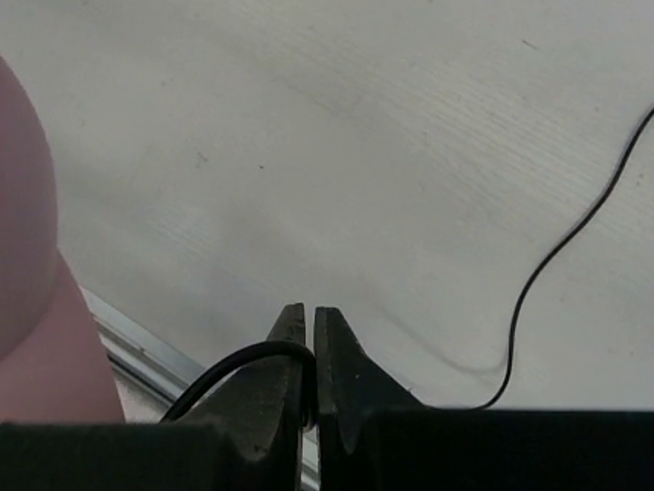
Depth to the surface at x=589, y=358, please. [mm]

The depth is 351mm.

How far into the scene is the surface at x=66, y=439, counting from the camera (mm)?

Its depth is about 34mm.

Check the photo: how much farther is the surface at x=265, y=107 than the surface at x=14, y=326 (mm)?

264mm more distance.

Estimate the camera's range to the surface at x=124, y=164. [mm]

The depth is 385mm.

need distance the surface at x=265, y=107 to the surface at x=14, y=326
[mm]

Estimated: 282mm.

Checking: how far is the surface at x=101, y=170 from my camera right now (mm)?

The depth is 388mm.

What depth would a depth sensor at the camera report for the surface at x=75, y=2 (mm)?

Around 380mm.

